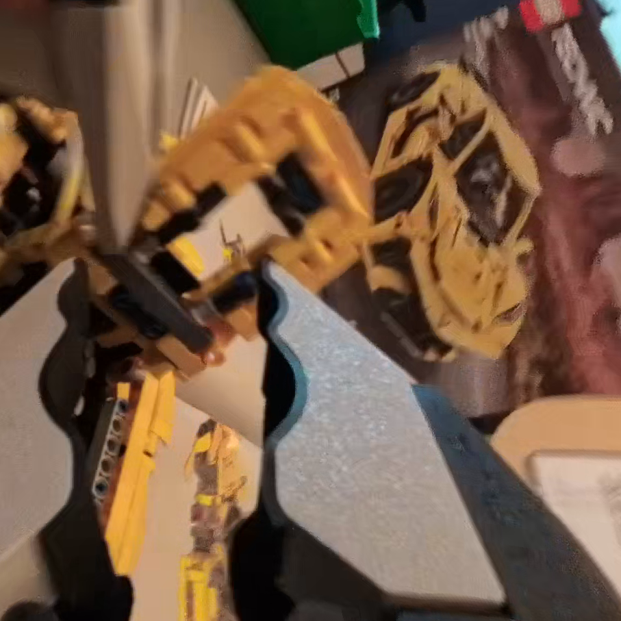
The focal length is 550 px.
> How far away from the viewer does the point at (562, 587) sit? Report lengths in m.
About 0.071 m from the camera.
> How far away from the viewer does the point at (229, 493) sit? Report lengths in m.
About 0.291 m from the camera.
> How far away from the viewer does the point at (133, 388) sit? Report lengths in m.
About 0.205 m from the camera.
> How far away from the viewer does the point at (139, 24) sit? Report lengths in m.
About 0.115 m from the camera.
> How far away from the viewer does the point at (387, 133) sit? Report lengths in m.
About 0.577 m from the camera.
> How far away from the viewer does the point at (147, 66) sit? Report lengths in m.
About 0.124 m from the camera.
